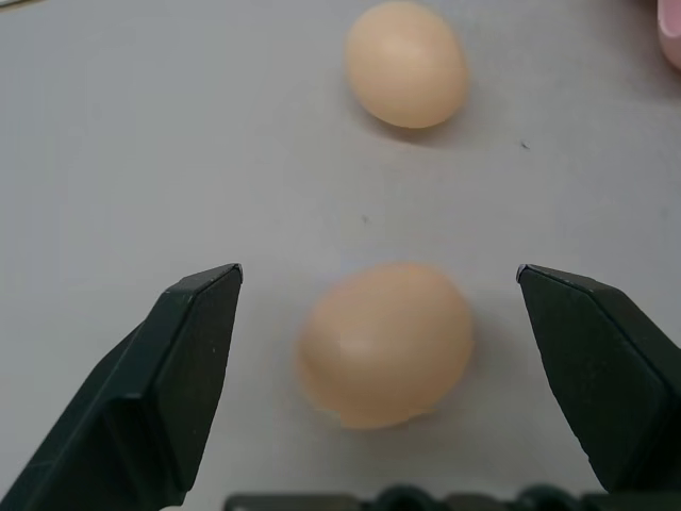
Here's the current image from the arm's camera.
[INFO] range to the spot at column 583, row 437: 3.0 inches
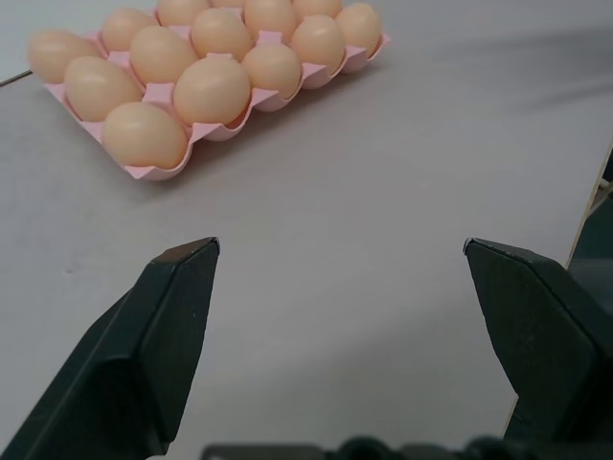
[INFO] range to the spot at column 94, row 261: 7.7 inches
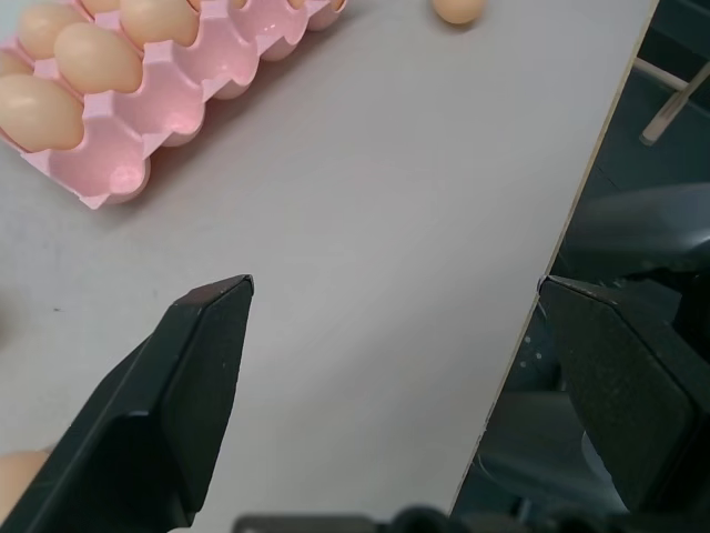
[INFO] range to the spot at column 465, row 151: 10.3 inches
